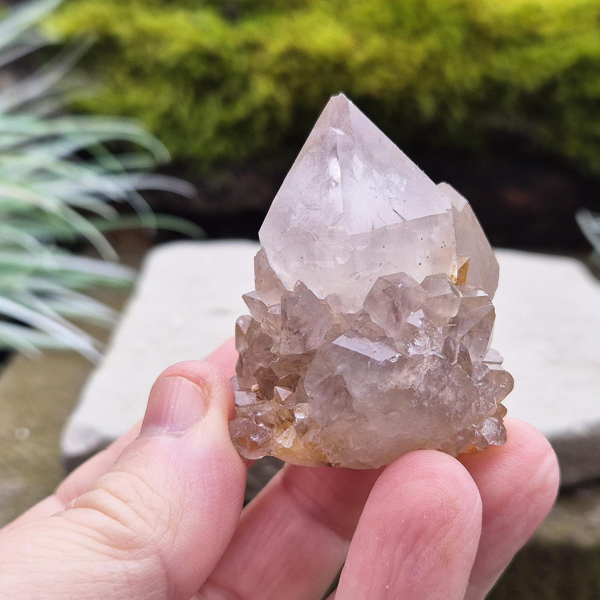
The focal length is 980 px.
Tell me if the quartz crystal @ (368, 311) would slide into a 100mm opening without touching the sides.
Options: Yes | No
Yes
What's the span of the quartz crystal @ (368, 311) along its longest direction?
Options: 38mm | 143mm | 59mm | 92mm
59mm
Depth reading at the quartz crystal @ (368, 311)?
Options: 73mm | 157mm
157mm
